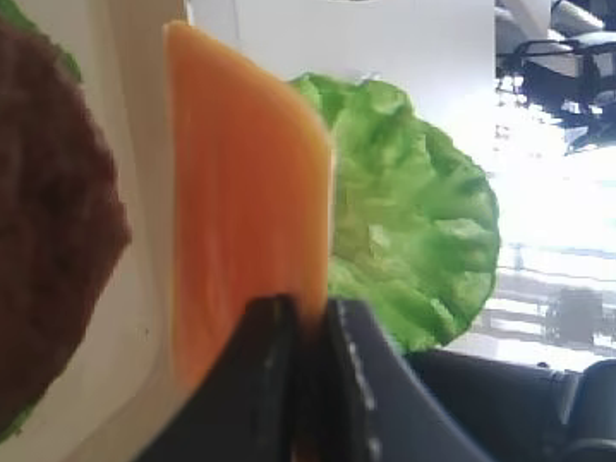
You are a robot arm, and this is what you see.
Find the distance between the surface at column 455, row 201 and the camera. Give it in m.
0.307 meters
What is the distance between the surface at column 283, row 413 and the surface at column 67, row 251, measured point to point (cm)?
11.7 centimeters
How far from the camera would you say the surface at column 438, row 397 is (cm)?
51.6 centimeters
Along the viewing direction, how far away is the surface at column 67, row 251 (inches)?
7.5 inches
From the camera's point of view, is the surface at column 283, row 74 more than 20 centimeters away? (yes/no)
yes
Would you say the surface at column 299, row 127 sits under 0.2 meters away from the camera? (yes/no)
yes
